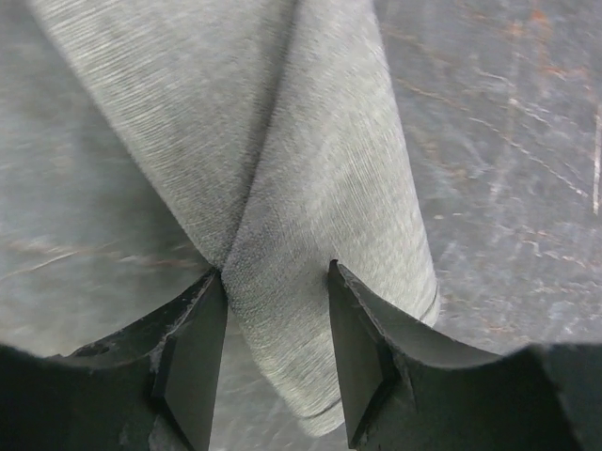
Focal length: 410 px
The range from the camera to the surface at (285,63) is 5.5 in.
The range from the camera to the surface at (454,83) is 7.2 in.
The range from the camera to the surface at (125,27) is 4.5 in.
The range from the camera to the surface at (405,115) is 6.9 in.
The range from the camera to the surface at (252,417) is 7.0 in.
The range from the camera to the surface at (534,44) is 7.9 in.
